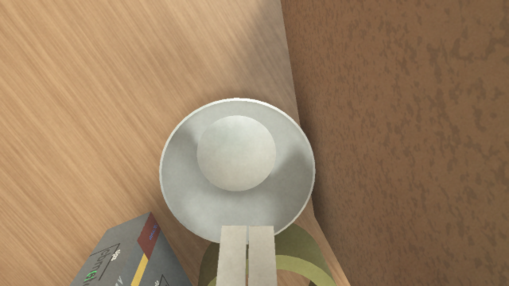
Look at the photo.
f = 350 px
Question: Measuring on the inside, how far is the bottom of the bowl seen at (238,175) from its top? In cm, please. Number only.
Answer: 4

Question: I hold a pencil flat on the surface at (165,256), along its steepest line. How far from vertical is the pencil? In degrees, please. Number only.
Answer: 0

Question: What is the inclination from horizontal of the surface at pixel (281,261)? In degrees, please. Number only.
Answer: 0

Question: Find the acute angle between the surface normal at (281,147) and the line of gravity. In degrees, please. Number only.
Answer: 63

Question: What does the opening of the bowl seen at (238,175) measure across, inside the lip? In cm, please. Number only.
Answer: 8

